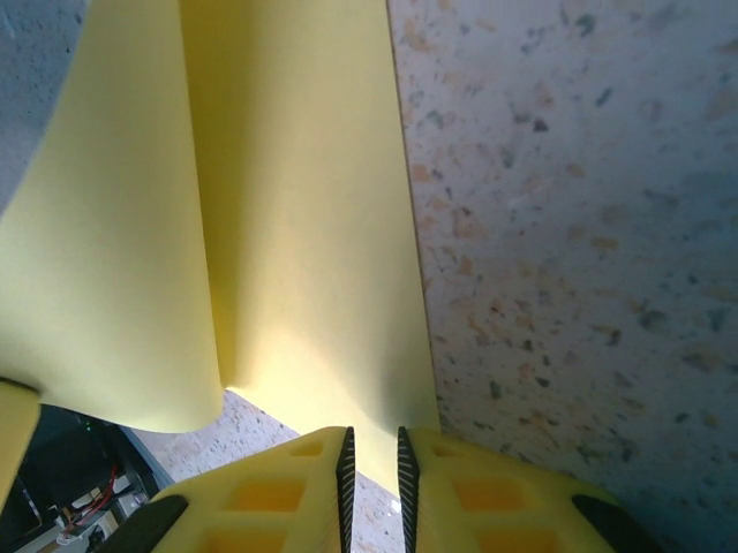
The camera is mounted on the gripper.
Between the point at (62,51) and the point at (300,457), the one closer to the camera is the point at (300,457).
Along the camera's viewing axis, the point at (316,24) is 67 millimeters out.
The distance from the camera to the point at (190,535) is 54 millimeters.
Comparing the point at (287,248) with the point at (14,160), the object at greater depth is the point at (14,160).
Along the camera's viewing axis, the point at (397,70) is 61 millimeters out.
